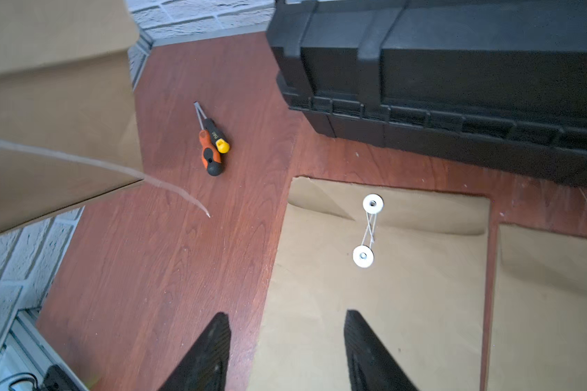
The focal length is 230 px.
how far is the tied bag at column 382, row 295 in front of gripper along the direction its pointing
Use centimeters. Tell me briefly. Approximately 13.1 centimetres.
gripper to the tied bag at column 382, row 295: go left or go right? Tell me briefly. Should be right.
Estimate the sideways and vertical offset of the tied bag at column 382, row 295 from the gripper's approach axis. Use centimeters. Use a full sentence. The gripper should go 10.7 centimetres to the right and 13.2 centimetres down.
